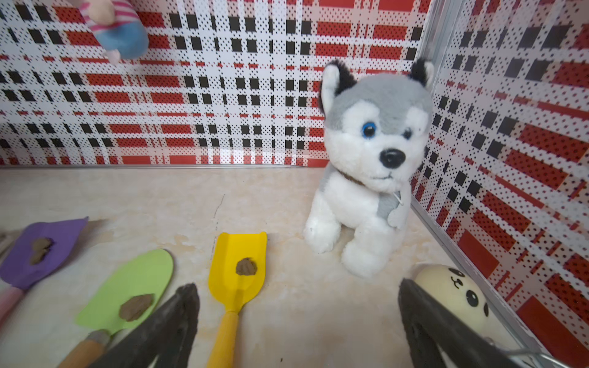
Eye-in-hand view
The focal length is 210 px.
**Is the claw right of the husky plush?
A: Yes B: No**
B

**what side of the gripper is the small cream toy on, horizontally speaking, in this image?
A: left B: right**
B

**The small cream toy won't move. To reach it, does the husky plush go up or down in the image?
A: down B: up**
A

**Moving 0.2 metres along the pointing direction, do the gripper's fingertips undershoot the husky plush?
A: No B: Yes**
A

